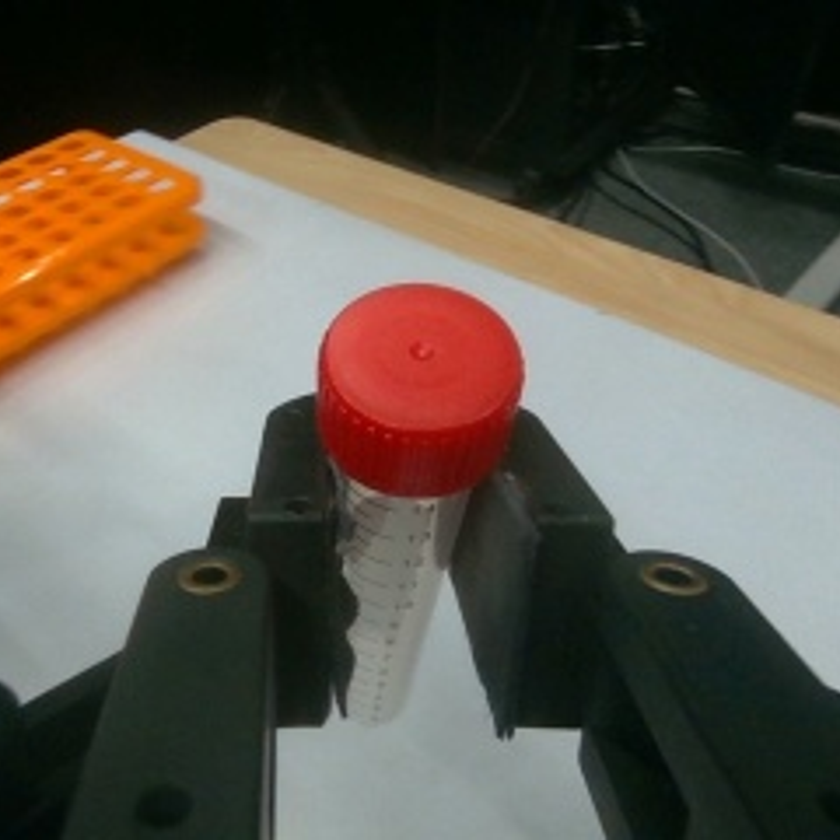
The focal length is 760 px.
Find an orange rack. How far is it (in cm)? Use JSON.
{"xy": [47, 236], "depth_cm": 39.8}
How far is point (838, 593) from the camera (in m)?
0.269
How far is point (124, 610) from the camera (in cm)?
28.6
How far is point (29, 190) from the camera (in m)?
0.436
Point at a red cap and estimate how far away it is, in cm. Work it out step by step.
Location: (421, 358)
Endpoints: (421, 285), (421, 495)
Size in pixels = 495 - 285 = 210 px
Physical size ≈ 2.3 cm
Depth = focal length · physical size / size in pixels = 760 · 2.3 / 210 = 8.3 cm
